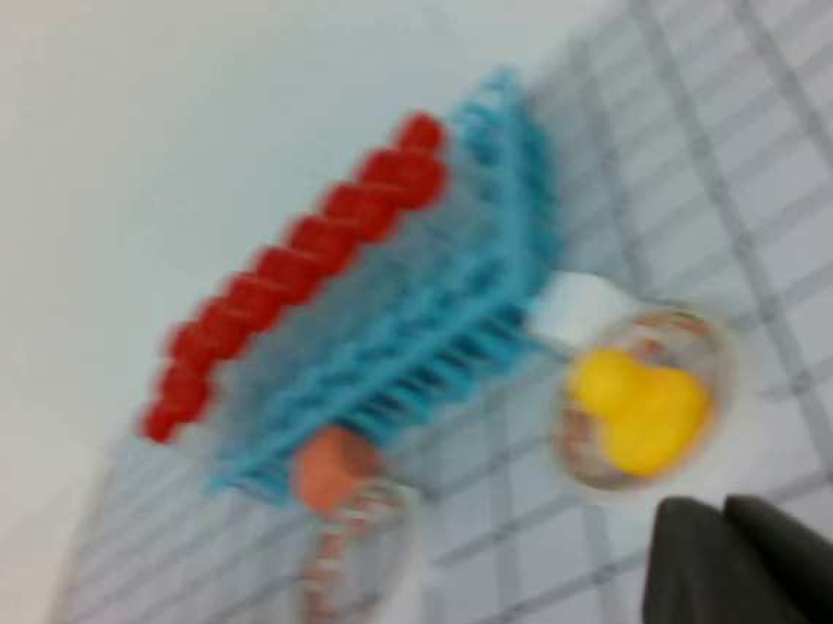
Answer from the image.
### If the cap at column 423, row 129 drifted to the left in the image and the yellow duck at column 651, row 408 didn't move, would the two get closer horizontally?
no

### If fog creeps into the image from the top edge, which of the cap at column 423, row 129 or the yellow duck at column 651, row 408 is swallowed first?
the cap

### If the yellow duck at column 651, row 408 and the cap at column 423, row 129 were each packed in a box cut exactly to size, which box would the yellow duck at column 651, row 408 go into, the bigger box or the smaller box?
the bigger box

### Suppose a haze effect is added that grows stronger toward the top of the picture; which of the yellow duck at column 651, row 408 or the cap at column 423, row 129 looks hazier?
the cap

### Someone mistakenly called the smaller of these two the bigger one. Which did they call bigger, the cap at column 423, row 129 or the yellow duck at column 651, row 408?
the cap

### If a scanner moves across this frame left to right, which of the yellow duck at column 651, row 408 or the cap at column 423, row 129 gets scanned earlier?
the cap

